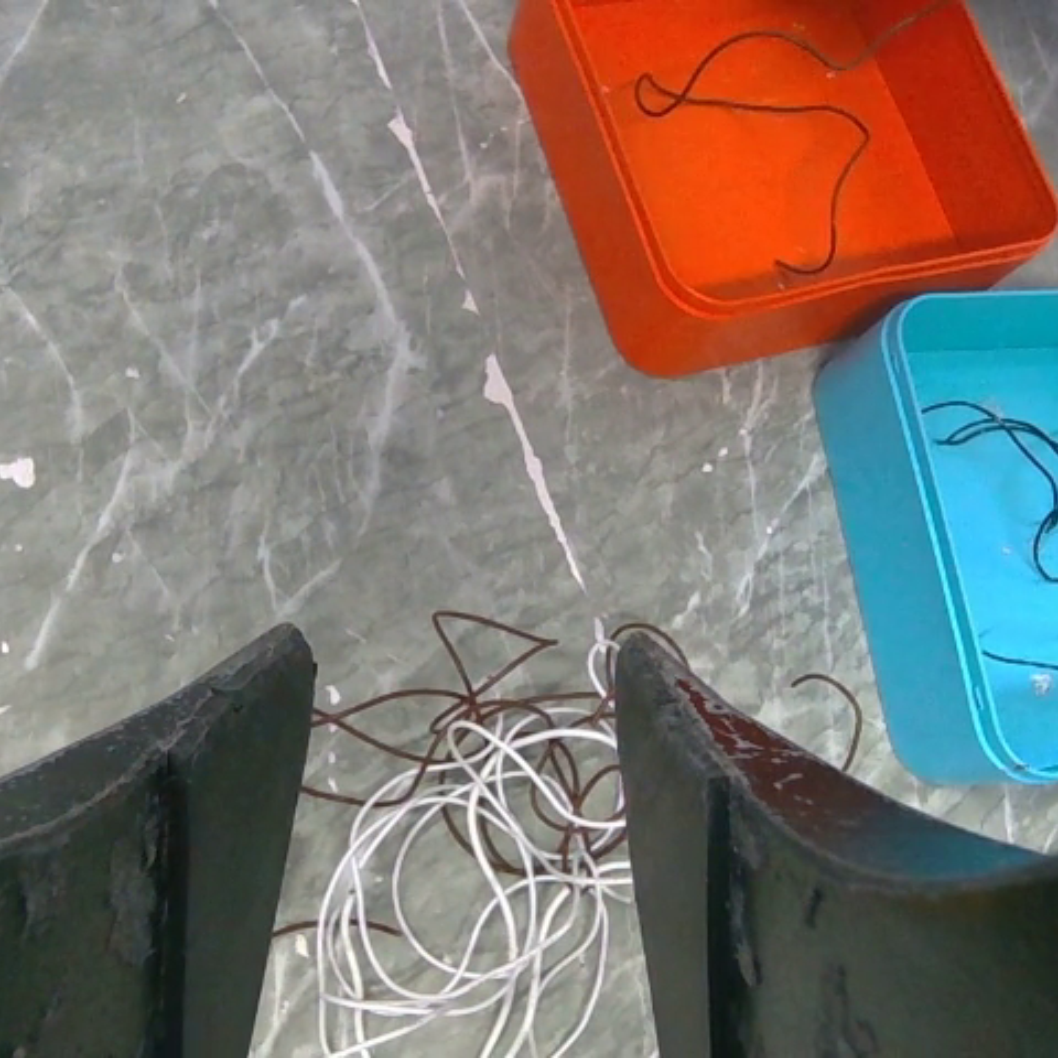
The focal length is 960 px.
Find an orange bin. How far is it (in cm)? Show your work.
Pixel: (746, 265)
Edges: (567, 210), (989, 59)
Size in the image = sqrt((989 - 567)**2 + (210 - 59)**2) = 448 px
True size ~ 19.6 cm
Distance = focal length * true size / size in the image = 960 * 19.6 / 448 = 42.0 cm
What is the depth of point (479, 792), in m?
0.318
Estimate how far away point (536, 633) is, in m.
0.355
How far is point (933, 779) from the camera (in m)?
0.364
